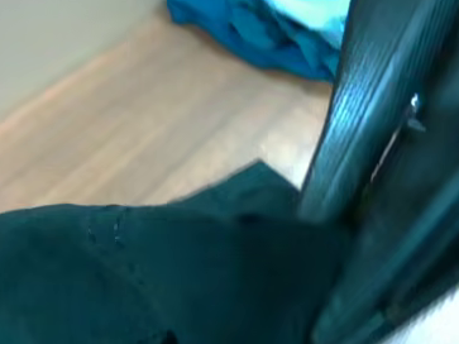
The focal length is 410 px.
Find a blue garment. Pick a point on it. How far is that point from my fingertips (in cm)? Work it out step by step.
Where the fingertips would meet: pixel (204, 334), depth ≈ 9.5 cm
Blue garment: pixel (264, 38), depth ≈ 56.2 cm
Forward = object depth - fingertip depth = 56.2 - 9.5 = 46.7 cm
Right of the fingertips ≈ 7.9 cm
Down from the fingertips ≈ -24.1 cm
Total distance = √(forward² + right² + down²) = √(46.7² + 7.9² + (-24.1)²) = 53.1 cm
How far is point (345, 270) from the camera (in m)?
0.063
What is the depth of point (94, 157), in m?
0.478
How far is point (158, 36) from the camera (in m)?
0.620
